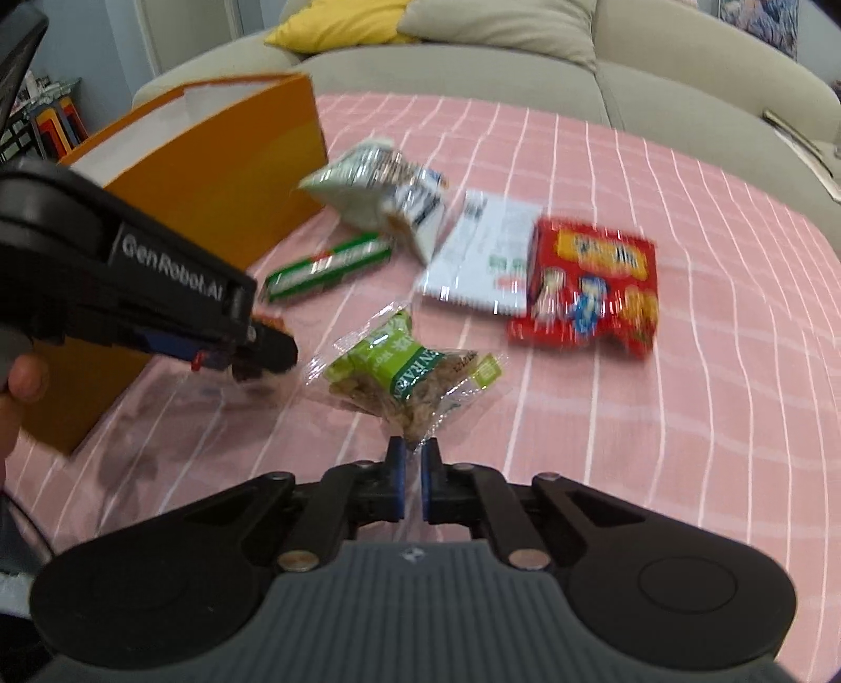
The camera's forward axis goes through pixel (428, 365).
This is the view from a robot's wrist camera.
What translation vector, in centimetres, points from the camera to the green snack pack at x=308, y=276? Axes: x forward, y right, z down. Answer: 23.1, -6.7, -4.9
